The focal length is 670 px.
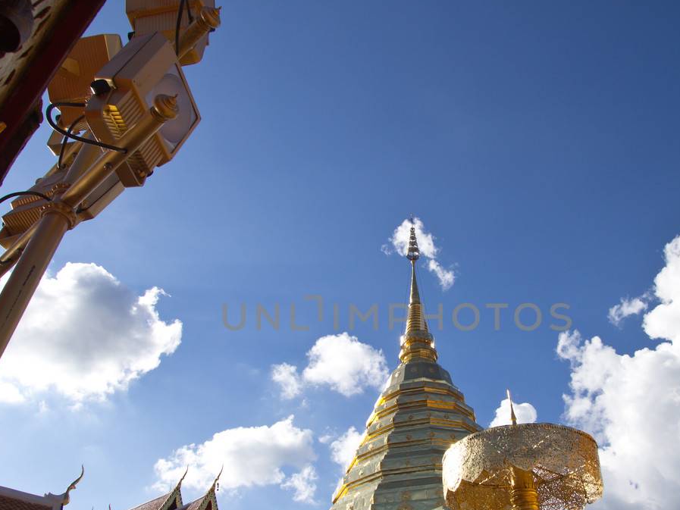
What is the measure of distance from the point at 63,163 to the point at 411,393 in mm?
10539

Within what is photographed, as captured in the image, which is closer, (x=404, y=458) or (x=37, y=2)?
(x=37, y=2)

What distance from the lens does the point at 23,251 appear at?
8.16 ft

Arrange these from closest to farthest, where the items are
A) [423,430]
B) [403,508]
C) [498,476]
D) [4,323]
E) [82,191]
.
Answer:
[4,323]
[82,191]
[498,476]
[403,508]
[423,430]

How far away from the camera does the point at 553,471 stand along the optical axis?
16.9 ft

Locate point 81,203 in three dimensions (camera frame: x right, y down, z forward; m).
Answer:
(-0.97, -0.19, 2.65)

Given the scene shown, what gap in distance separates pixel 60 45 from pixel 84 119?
1.04 feet

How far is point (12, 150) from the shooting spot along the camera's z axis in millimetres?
3507

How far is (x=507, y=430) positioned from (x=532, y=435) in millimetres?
193

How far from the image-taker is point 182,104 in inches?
110

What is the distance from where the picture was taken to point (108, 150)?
264 centimetres

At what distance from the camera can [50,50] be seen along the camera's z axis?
2.79m

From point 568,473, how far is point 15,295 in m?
4.53

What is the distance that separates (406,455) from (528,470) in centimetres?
670

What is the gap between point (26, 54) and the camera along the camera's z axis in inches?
110

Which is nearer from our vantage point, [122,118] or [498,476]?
[122,118]

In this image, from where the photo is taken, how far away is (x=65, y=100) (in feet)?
11.9

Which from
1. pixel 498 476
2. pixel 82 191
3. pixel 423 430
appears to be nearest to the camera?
pixel 82 191

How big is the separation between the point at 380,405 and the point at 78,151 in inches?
433

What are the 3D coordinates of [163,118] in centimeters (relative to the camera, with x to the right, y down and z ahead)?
(-60, -46, 241)

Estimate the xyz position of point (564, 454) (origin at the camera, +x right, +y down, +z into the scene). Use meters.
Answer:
(1.72, 1.53, 4.87)

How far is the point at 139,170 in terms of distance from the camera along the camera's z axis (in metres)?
2.66
